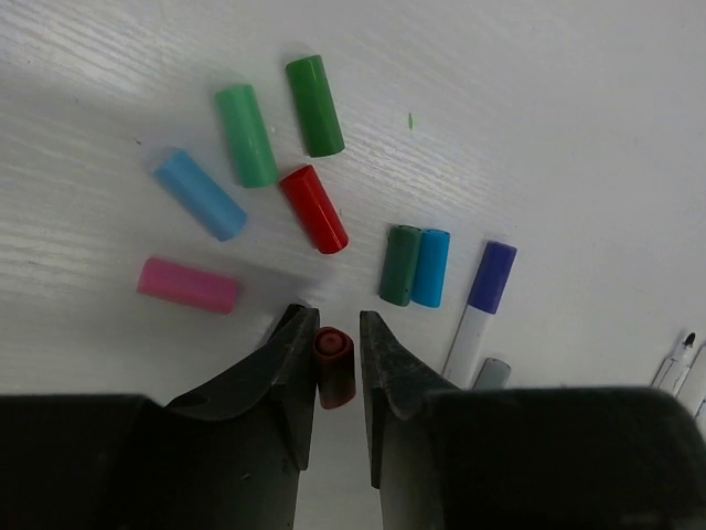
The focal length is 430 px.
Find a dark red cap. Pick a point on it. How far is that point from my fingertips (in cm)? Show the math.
Where the fingertips would meet: at (339, 318), depth ≈ 14.9 cm
Dark red cap: at (333, 370), depth ≈ 13.6 cm
Ahead = object depth − fingertip depth = 13.6 − 14.9 = -1.3 cm
Right of the fingertips ≈ -0.1 cm
Down from the fingertips ≈ 1.5 cm
Total distance = √(ahead² + right² + down²) = √((-1.3)² + (-0.1)² + 1.5²) = 2.0 cm
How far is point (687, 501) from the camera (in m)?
0.032
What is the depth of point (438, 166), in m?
0.167
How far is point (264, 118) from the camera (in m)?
0.138
